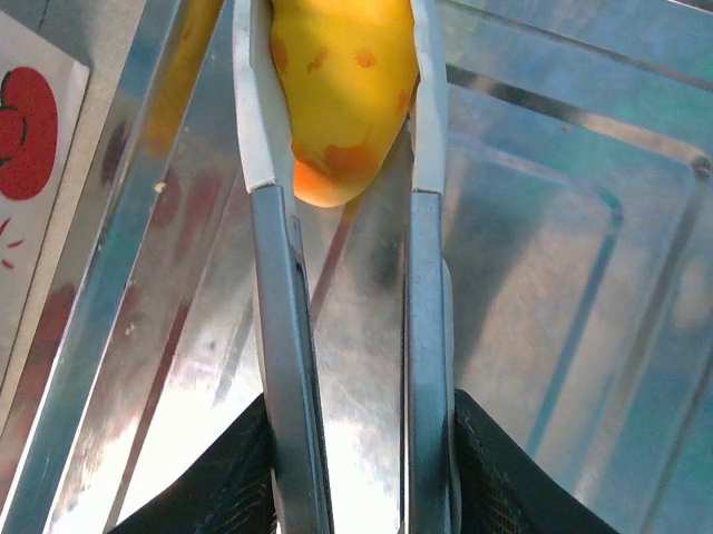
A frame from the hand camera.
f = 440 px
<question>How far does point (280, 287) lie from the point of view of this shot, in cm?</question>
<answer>approx. 8.5 cm</answer>
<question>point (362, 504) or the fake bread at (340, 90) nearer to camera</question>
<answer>the fake bread at (340, 90)</answer>
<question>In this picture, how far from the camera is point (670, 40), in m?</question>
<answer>approx. 0.142 m</answer>
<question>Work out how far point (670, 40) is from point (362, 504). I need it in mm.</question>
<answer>approx. 187 mm</answer>
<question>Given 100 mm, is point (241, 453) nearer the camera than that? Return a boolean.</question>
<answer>true</answer>
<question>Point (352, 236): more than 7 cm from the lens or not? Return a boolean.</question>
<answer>true</answer>
